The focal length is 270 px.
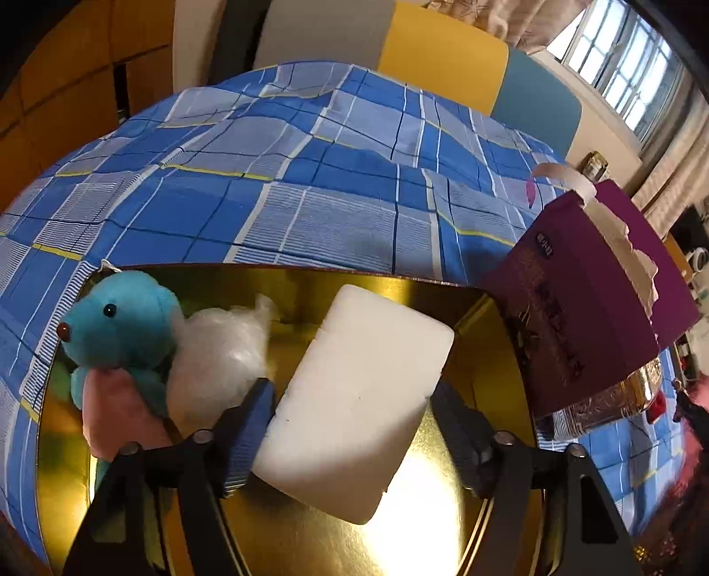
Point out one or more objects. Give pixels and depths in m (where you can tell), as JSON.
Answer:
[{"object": "blue teddy", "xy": [119, 323], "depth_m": 0.095}, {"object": "gold-lined box", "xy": [443, 510], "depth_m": 0.129}, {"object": "white foam block", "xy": [354, 398], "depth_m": 0.098}, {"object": "pink cloth", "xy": [115, 408]}]

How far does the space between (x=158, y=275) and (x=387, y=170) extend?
0.940 ft

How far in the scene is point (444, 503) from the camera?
13.2 centimetres

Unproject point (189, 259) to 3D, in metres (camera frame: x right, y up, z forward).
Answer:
(-0.134, 0.042, 0.194)

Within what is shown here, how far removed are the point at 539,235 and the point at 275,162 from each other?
281 mm

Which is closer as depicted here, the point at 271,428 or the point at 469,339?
the point at 271,428

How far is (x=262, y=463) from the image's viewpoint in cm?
8.7

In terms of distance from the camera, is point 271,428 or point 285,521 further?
point 285,521

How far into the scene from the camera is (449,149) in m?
0.415

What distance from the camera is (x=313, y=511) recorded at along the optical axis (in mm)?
120

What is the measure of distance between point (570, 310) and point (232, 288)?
7.24 inches

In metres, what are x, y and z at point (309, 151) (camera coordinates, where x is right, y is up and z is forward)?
(-0.054, 0.202, 0.304)

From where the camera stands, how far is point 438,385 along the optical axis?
102mm

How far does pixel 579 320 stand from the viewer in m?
0.100

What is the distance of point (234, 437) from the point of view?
0.072m

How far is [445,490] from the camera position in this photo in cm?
13.7

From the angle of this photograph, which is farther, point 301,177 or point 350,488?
point 301,177

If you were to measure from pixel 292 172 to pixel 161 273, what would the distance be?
0.200 metres
